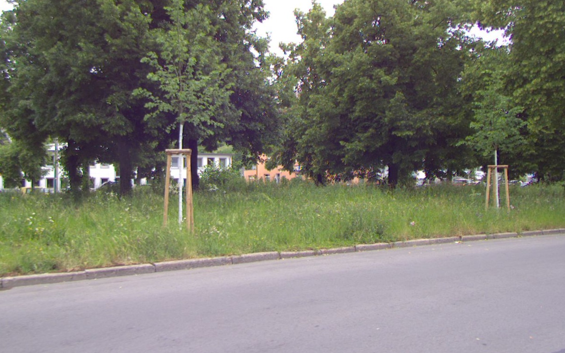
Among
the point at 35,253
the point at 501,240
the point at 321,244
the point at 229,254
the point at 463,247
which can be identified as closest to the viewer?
the point at 35,253

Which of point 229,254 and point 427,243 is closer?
point 229,254

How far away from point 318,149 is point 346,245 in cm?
1774

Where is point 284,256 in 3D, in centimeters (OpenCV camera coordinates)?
(1, 139, 835)

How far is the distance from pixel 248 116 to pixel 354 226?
10.4 metres

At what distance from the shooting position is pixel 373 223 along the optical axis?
11.0 m

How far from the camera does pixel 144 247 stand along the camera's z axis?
732 centimetres

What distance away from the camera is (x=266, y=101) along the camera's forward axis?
67.6 feet

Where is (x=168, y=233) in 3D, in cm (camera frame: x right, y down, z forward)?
(-201, 96, 786)

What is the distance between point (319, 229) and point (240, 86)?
10260 millimetres

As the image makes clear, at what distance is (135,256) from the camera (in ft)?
23.1

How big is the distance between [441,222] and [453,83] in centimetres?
1784

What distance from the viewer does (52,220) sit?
8.81 meters

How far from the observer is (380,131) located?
81.2 ft

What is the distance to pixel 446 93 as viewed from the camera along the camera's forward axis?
2509cm

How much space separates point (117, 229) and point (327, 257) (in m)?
3.71

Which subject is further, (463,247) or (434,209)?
(434,209)

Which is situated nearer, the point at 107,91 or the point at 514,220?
the point at 514,220

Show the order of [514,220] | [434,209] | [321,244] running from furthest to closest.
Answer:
[514,220] > [434,209] > [321,244]

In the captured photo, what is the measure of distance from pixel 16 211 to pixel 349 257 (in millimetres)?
7081

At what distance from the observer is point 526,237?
12326mm

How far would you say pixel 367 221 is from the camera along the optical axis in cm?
1085

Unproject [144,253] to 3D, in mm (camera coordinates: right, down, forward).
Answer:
(-2247, 1207, 7259)
